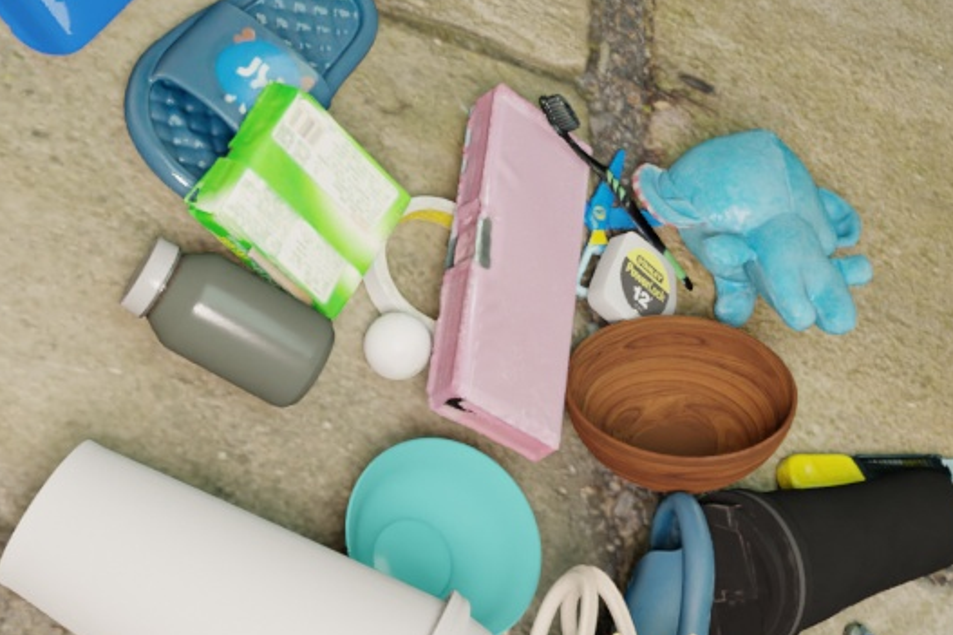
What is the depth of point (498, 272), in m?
1.010
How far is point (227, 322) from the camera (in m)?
0.886
